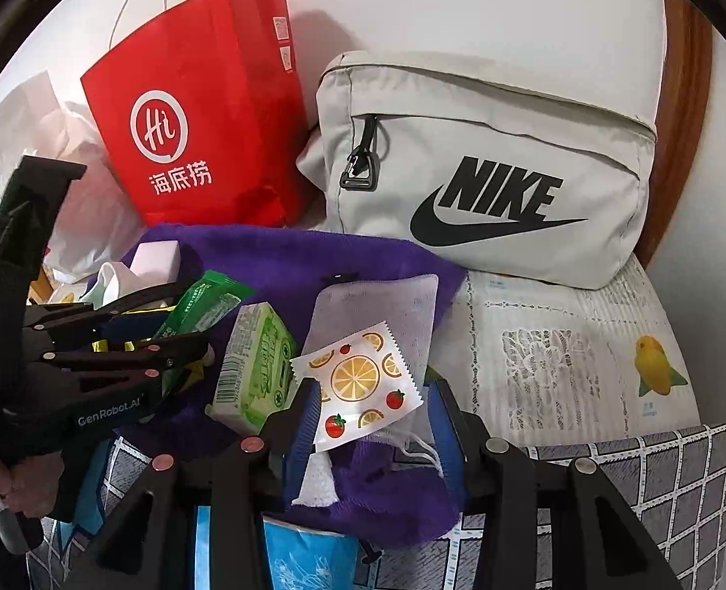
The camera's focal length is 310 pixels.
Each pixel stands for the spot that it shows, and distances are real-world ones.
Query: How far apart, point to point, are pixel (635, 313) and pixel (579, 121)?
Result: 18.8 centimetres
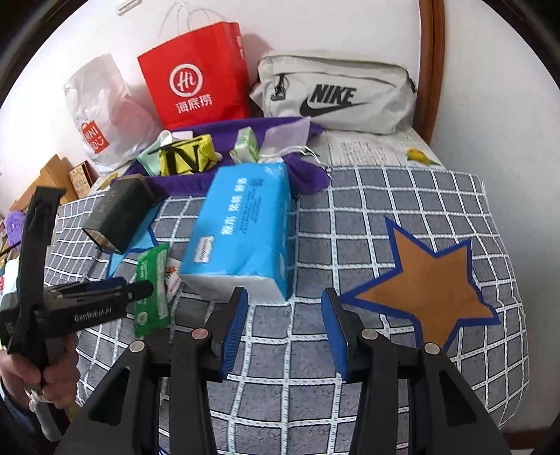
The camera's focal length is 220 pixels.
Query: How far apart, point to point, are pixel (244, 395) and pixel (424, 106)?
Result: 74.7 centimetres
